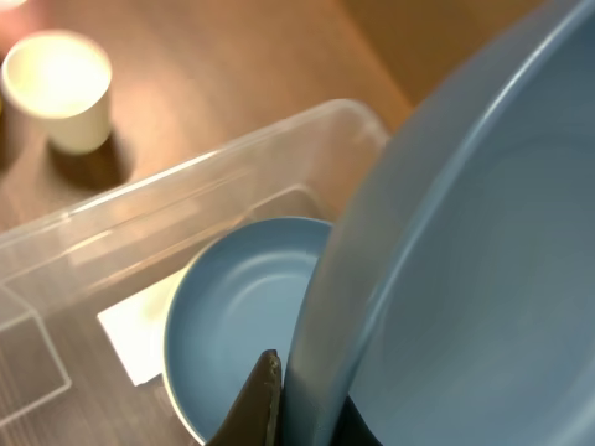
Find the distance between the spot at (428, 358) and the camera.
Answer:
The spot at (428, 358) sits about 119 millimeters away.
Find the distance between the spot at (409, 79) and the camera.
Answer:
The spot at (409, 79) sits about 508 millimeters away.
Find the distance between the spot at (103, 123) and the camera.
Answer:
The spot at (103, 123) sits about 359 millimeters away.
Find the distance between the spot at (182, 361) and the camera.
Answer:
The spot at (182, 361) sits about 312 millimeters away.
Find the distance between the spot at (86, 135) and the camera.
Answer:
The spot at (86, 135) sits about 355 millimeters away.
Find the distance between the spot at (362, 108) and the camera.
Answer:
The spot at (362, 108) sits about 330 millimeters away.
